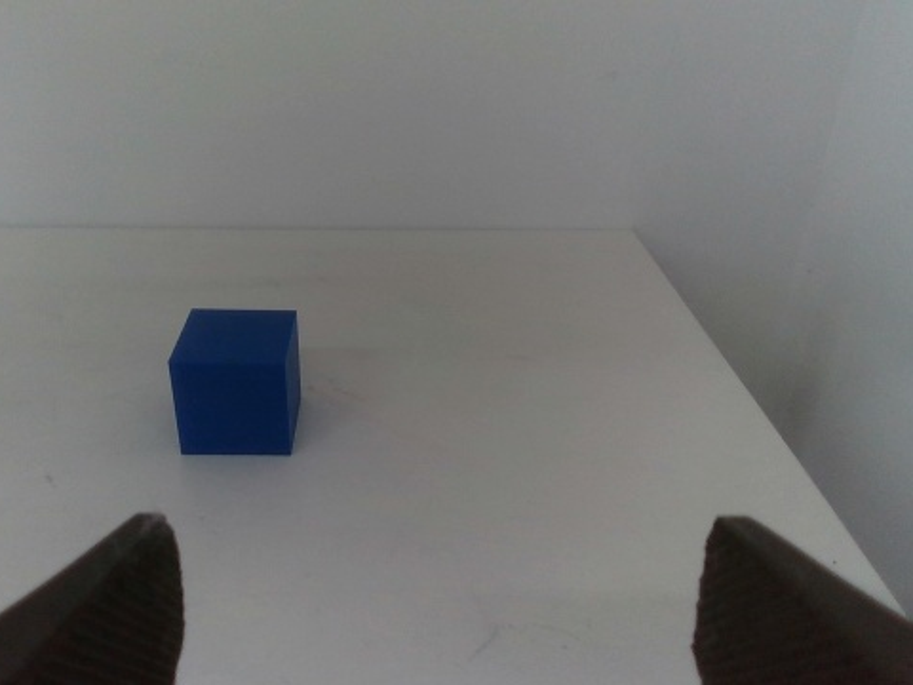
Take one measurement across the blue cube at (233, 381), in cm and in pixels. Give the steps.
Actual size ~ 6.8 cm
Edges: (233, 311), (233, 453)
Size in pixels = 453 - 311 = 142 px
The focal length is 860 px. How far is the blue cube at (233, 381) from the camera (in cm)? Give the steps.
Depth = focal length * actual size / size in pixels = 860 * 6.8 / 142 = 41.2 cm
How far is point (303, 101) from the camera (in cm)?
61.7
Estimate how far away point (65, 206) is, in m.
0.649
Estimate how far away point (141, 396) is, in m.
0.450
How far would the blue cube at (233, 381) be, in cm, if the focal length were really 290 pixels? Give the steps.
Depth = focal length * actual size / size in pixels = 290 * 6.8 / 142 = 13.9 cm
